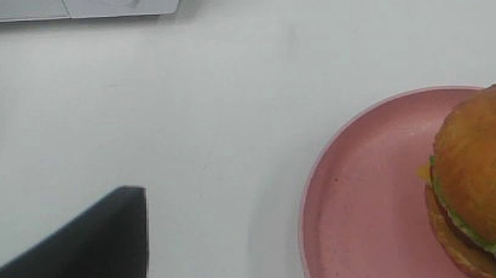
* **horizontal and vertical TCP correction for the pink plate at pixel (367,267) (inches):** 1 to the right, 7 down
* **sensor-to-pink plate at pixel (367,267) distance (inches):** 14
